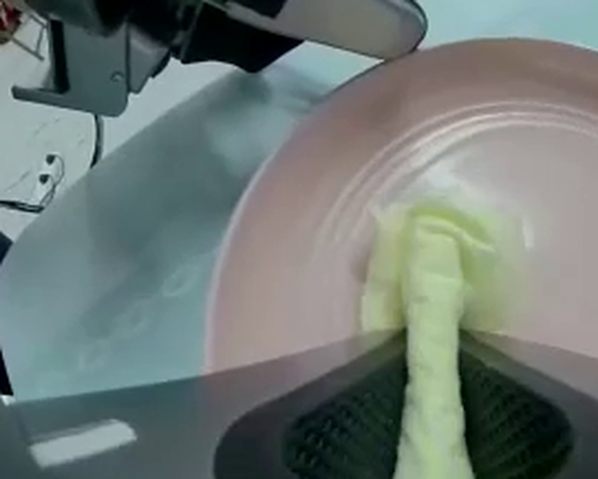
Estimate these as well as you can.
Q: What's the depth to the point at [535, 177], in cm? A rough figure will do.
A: 12
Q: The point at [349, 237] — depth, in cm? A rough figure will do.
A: 14
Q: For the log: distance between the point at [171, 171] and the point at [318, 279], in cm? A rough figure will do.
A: 10
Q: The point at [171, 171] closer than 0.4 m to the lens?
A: Yes
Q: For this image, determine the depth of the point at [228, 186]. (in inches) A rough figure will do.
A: 7
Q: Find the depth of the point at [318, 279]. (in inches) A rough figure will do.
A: 5
